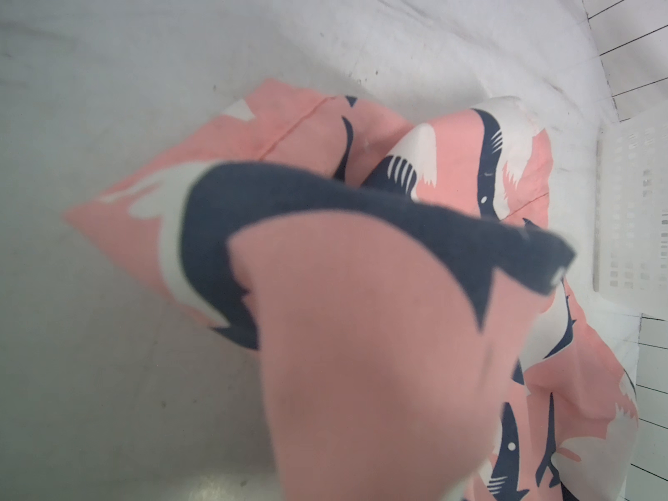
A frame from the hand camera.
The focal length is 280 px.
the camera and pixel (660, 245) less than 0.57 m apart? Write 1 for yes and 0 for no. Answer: 1
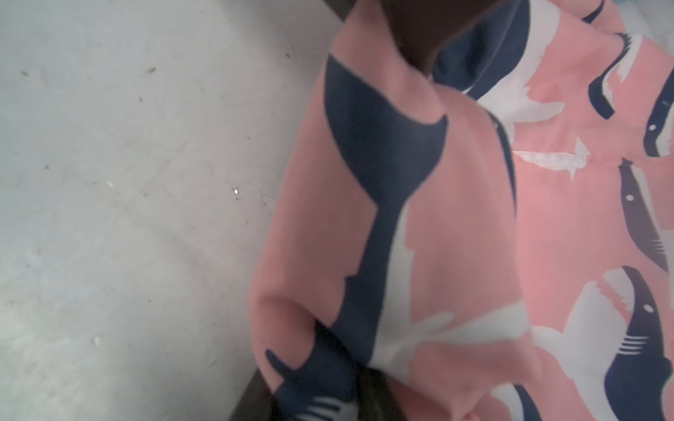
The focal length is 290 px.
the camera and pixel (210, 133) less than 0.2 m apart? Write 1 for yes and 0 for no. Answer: 1
